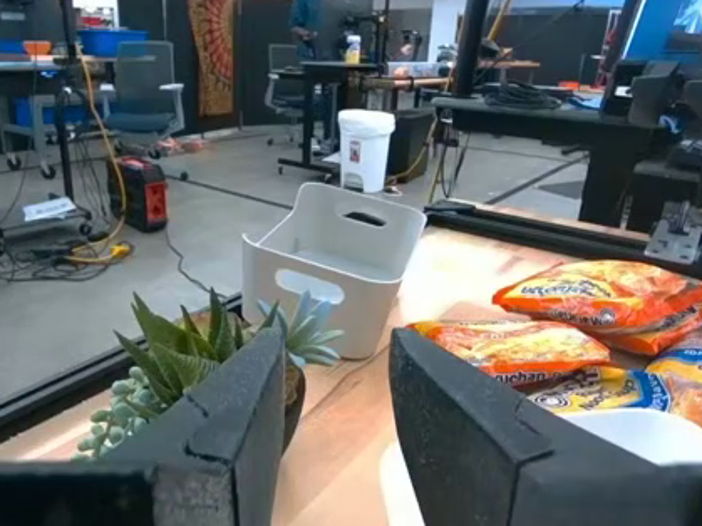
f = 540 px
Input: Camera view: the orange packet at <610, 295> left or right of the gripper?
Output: right
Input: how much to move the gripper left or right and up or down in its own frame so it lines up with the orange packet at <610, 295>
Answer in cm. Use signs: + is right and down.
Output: [25.5, 12.8]
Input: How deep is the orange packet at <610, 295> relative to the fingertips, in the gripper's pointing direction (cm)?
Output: 31.5
